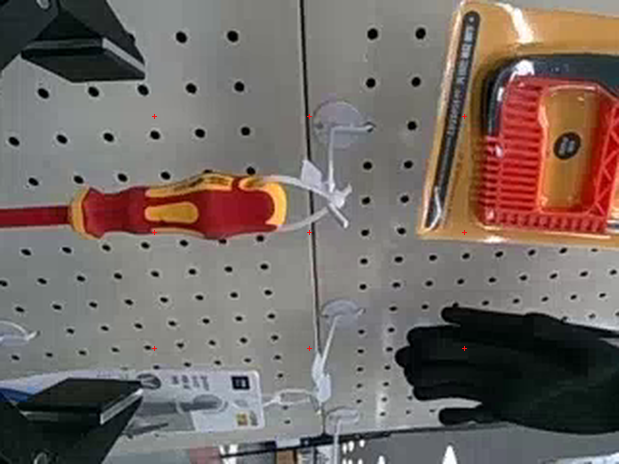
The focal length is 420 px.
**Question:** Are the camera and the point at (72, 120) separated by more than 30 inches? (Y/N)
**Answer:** N

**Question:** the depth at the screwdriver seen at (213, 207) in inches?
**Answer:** 7.9 inches

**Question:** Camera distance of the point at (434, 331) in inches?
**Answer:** 12.4 inches

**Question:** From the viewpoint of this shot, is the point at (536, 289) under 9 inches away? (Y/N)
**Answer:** N

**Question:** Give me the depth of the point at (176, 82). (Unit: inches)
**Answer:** 10.4 inches

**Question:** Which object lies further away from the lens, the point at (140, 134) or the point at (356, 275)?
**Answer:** The point at (356, 275)

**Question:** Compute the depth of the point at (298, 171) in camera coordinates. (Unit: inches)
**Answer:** 11.8 inches

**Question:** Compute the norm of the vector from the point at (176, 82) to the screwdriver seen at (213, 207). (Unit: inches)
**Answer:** 4.3 inches

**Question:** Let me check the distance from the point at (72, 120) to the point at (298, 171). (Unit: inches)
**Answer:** 5.8 inches

